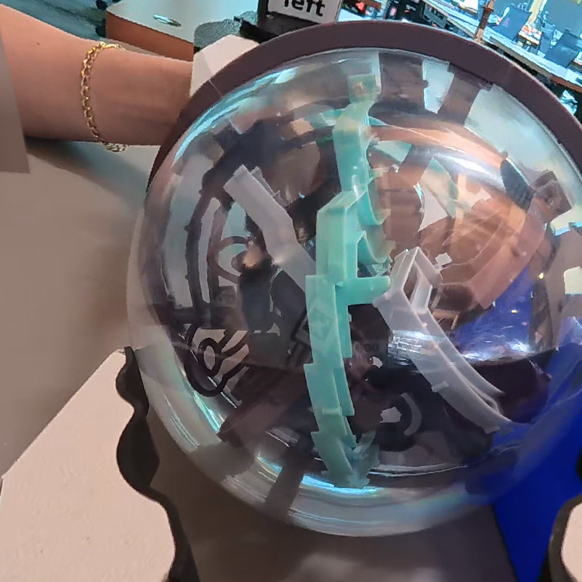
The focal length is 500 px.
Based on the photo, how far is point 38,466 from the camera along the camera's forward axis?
0.090 meters

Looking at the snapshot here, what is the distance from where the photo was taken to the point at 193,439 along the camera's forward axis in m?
0.135

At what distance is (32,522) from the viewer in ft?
0.254

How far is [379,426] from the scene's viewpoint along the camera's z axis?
0.121 m

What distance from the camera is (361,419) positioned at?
0.121 m

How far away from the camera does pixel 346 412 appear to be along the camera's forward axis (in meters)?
0.117

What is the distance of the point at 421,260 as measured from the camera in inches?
4.77

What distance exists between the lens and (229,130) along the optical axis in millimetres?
143

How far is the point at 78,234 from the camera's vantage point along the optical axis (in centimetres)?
33.1

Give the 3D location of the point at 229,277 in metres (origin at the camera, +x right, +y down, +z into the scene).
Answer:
(-0.014, -0.002, 0.134)

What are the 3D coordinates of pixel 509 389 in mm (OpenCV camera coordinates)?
(58, 26, 120)

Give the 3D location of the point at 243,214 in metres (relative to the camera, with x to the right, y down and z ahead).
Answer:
(-0.010, -0.018, 0.135)
